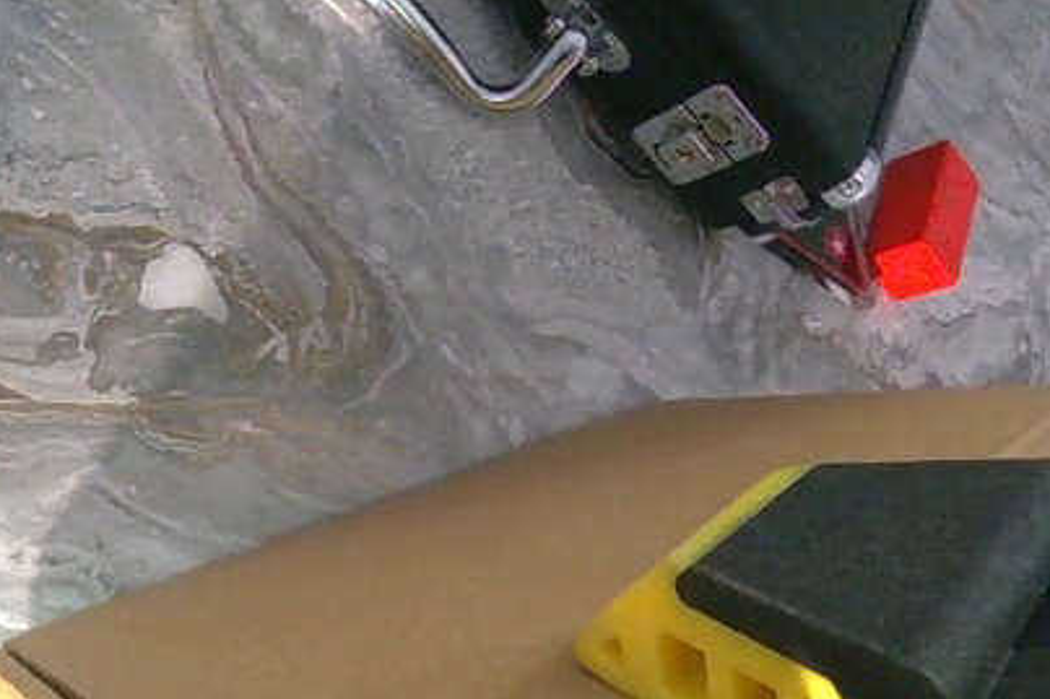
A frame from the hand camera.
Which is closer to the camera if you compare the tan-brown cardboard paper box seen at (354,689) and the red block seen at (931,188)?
The tan-brown cardboard paper box.
